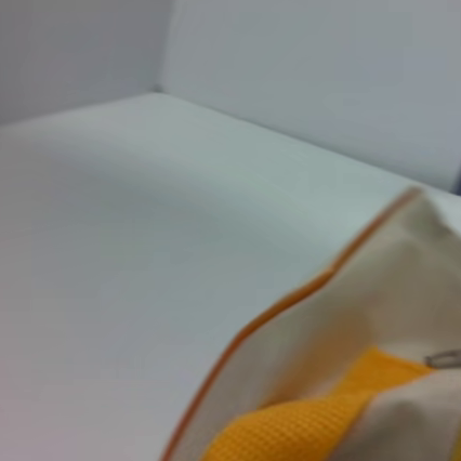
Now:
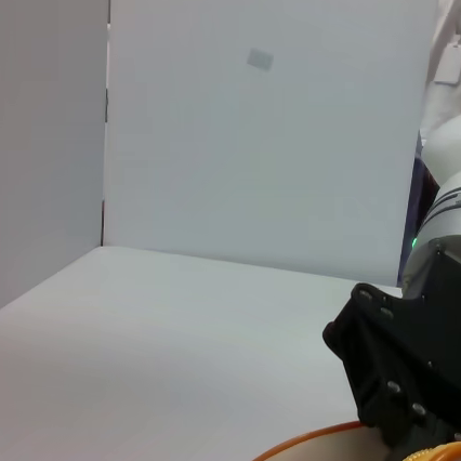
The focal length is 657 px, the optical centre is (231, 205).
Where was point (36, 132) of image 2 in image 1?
out of view
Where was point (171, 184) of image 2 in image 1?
[242, 42]
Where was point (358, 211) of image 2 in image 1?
[430, 108]
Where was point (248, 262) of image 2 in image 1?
[302, 140]
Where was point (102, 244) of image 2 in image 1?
[158, 90]
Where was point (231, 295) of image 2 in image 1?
[278, 162]
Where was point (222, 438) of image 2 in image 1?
[243, 268]
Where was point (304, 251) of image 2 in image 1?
[363, 140]
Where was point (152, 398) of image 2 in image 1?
[181, 220]
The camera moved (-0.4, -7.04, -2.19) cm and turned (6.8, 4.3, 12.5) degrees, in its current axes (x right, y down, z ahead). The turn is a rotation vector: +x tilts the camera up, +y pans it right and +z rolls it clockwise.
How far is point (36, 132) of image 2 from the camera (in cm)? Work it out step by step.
In image 1: out of view, so can't triangulate
Estimated depth ≈ 69.9 cm
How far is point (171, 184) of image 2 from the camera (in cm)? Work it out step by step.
In image 1: (242, 42)
Lens distortion: small
With the camera's turn undone = (242, 42) rotated by (-6.8, -4.3, -12.5) degrees = (167, 129)
Parallax in y = 129 − 184 = -55 px
Pixels from centre = 129 − 205 = -76 px
Depth = (focal length × move down − pixels from centre × move ahead) / parallax = (657 × (-7.04) − (-76) × (-2.19)) / (-55) = (-4625.28 − 166.44) / (-55) = -4791.72 / (-55) = 87.1 cm
